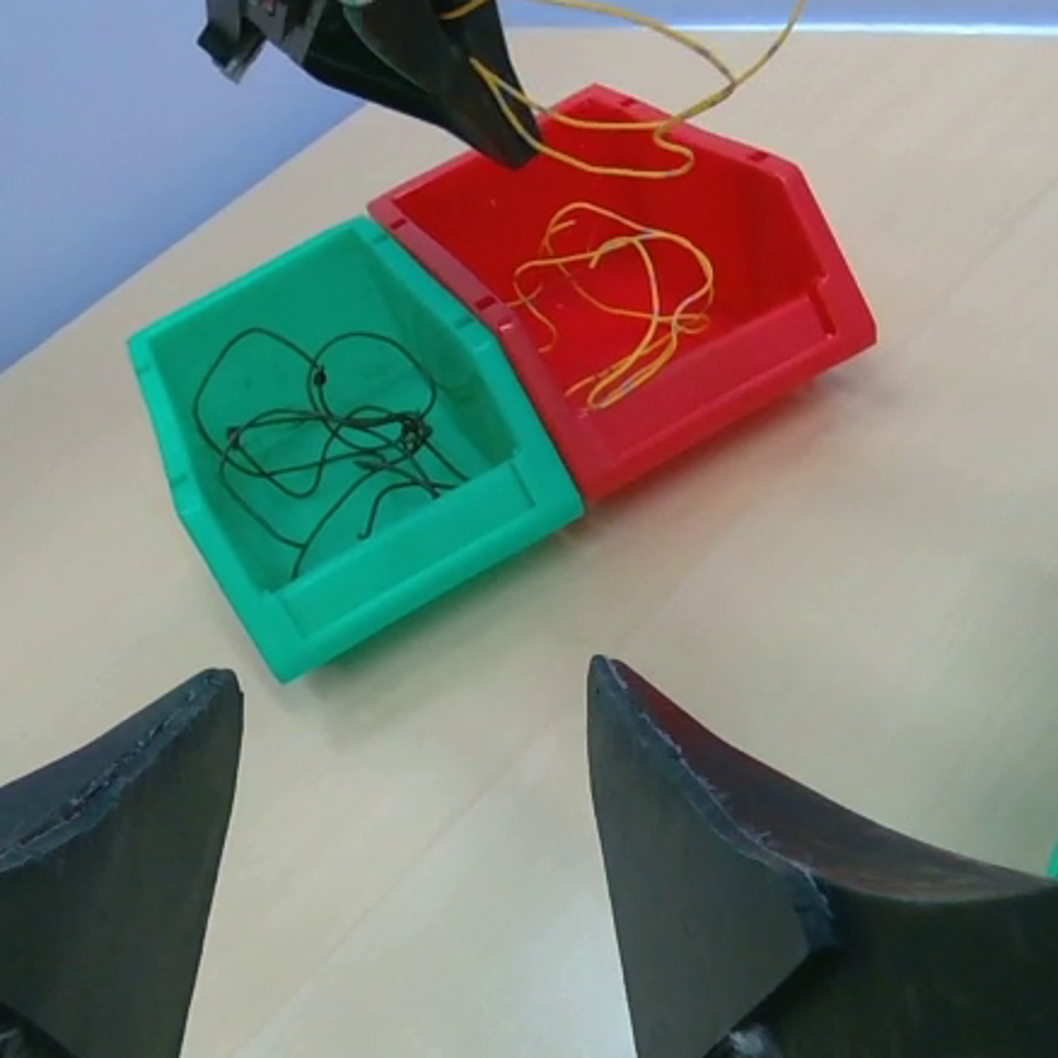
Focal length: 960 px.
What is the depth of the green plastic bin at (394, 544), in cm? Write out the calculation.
Actual size ~ 12.1 cm
Edges: (183, 525), (498, 350)
Size in pixels = sqrt((498 - 183)**2 + (525 - 350)**2) = 360 px
Depth = focal length * actual size / size in pixels = 960 * 12.1 / 360 = 32.3 cm
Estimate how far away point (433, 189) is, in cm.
41.2
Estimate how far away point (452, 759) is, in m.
0.311
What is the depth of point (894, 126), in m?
0.461
